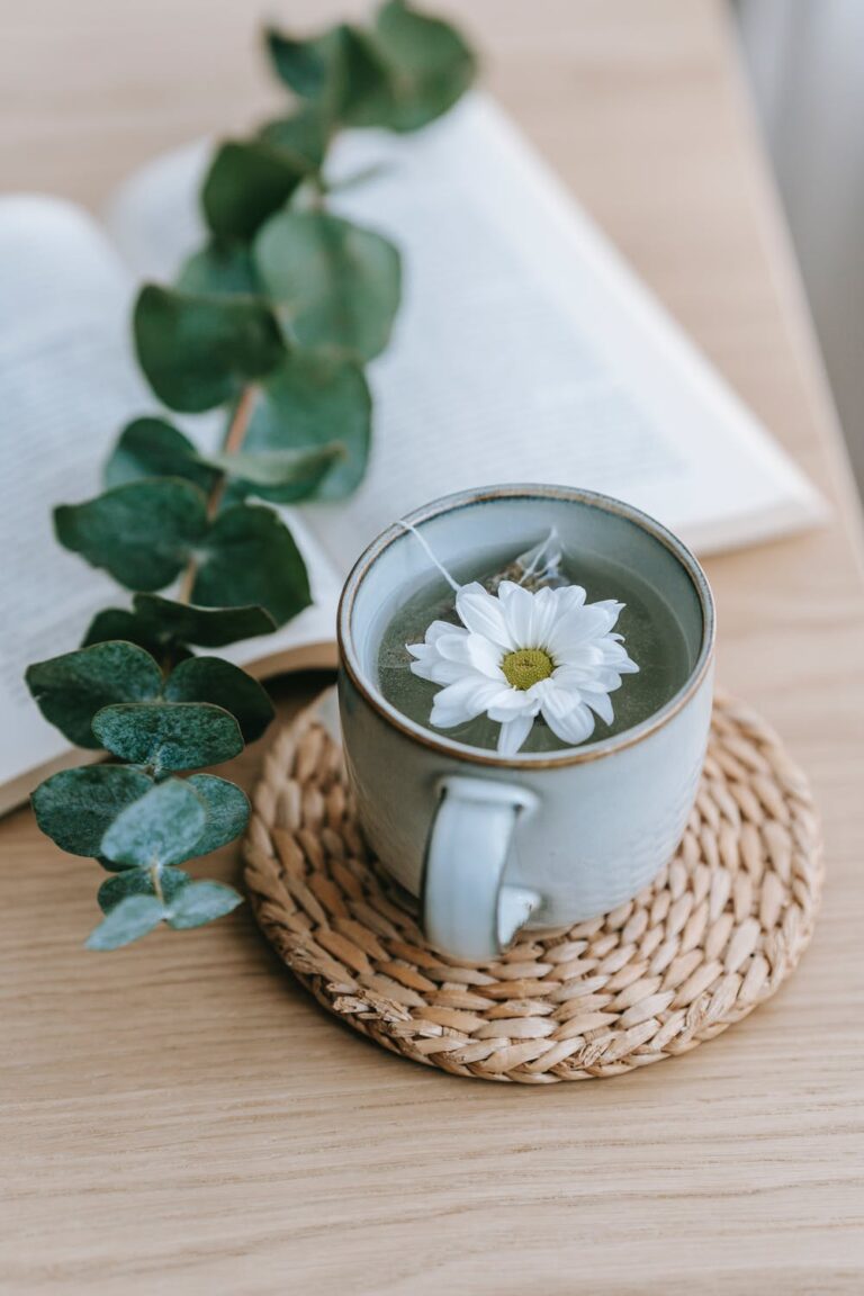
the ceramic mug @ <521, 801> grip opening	0.079 m
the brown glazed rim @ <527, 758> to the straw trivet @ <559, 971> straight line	0.083 m
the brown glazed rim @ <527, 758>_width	0.082 m
